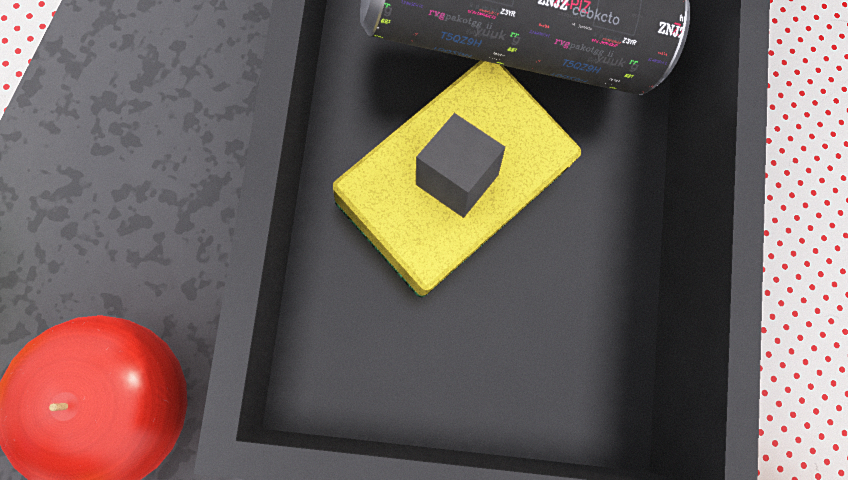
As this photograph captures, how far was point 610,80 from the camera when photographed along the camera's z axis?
0.329m

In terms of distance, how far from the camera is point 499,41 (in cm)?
30.8

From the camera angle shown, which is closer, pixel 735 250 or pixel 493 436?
pixel 735 250

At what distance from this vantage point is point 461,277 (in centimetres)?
35.2

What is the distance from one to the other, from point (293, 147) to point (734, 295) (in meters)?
0.185

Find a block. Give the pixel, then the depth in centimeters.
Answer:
(459,164), 29.9 centimeters

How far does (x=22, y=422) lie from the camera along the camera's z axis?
269mm

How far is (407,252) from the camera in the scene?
0.321 metres

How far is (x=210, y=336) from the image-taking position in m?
0.341

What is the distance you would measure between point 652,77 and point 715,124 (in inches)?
1.31

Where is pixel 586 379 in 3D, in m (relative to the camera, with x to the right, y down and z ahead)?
(0.075, 0.064, 0.348)

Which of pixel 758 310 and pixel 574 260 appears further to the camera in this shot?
pixel 574 260

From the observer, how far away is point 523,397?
0.344m

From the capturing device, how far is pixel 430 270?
1.050 ft

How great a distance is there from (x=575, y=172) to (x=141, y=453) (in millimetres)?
228

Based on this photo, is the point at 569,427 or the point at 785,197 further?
the point at 785,197

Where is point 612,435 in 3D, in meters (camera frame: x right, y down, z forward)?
(0.086, 0.089, 0.344)

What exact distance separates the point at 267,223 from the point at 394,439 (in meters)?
0.120
